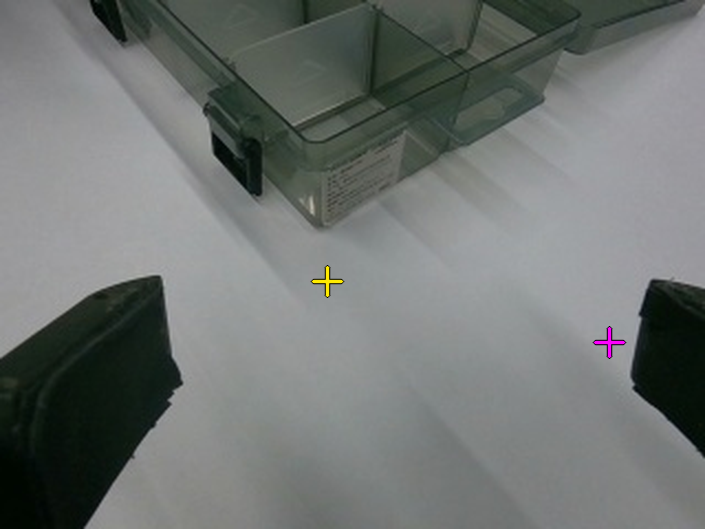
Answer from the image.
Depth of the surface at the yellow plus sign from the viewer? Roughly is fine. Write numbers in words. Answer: sixteen centimetres
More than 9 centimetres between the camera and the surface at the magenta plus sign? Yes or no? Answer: yes
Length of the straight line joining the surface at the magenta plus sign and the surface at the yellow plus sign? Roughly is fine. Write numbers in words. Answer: nine centimetres
